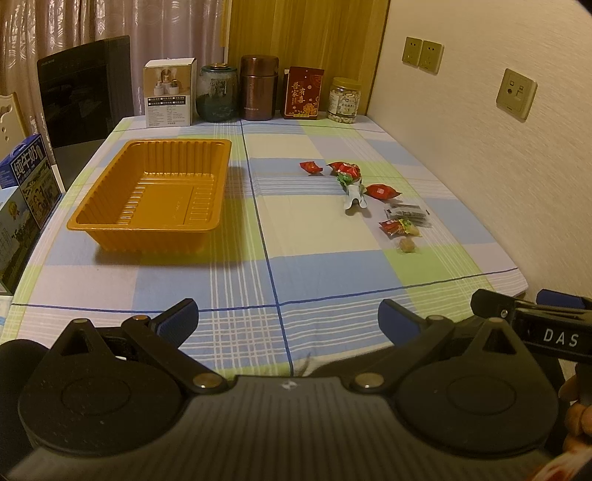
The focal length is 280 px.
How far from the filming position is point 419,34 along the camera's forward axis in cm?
57.4

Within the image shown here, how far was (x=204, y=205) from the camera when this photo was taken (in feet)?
1.47

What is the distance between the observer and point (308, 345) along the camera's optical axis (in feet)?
0.93

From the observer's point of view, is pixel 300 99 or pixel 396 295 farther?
pixel 300 99

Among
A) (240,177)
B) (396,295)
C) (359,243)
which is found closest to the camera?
(396,295)

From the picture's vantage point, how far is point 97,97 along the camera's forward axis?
70.5 centimetres

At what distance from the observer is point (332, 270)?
0.37 meters

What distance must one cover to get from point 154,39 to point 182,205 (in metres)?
1.45

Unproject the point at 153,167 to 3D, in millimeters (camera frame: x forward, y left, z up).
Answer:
(495, 269, 132)

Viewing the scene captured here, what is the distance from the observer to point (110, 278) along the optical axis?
1.003 ft

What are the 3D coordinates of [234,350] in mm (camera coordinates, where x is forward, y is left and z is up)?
(269, 57, -123)

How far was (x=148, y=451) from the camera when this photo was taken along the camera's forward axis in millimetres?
35

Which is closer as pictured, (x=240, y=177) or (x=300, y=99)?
(x=240, y=177)

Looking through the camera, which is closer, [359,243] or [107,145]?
[359,243]

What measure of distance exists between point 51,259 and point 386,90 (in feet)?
3.25

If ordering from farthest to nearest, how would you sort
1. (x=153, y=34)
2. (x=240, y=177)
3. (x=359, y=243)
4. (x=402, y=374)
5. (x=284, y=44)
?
(x=153, y=34)
(x=284, y=44)
(x=240, y=177)
(x=359, y=243)
(x=402, y=374)

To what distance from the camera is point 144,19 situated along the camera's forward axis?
41.71 inches

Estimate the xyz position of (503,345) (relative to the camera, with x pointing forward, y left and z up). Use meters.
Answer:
(0.067, -0.073, -0.038)

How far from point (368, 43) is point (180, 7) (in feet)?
3.69

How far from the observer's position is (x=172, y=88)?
2.023 feet

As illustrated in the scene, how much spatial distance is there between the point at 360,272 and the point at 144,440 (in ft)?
1.17

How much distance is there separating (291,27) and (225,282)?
776 millimetres

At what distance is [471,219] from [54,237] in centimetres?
80.7
